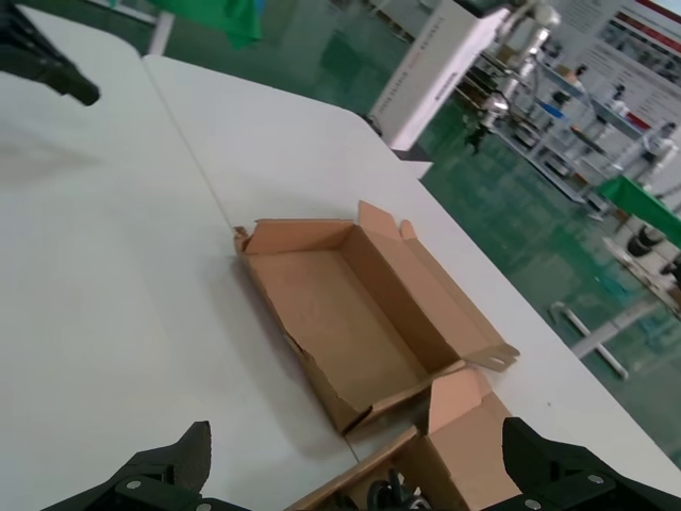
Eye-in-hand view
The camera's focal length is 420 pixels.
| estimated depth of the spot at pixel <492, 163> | 4.02m |
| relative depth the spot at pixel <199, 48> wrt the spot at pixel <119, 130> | 2.04m |
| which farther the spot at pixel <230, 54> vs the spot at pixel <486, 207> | The spot at pixel <486, 207> |
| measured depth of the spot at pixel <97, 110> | 0.56m |
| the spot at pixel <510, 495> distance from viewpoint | 0.40m |
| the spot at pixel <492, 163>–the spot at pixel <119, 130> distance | 3.96m |
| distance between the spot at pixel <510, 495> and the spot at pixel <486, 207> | 3.01m |
